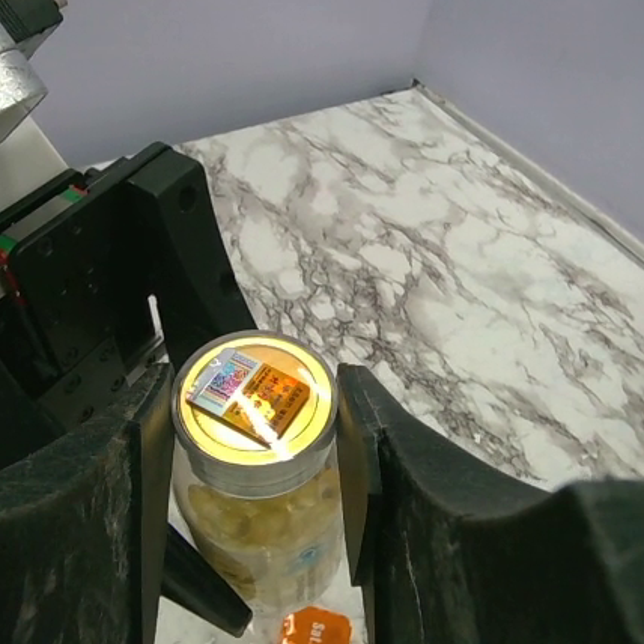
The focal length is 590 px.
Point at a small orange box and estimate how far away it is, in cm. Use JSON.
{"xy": [315, 634], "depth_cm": 34.4}
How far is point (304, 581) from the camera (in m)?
0.168
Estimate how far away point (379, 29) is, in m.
0.787
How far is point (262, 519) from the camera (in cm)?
14.1
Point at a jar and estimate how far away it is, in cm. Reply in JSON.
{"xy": [255, 396], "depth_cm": 13.8}
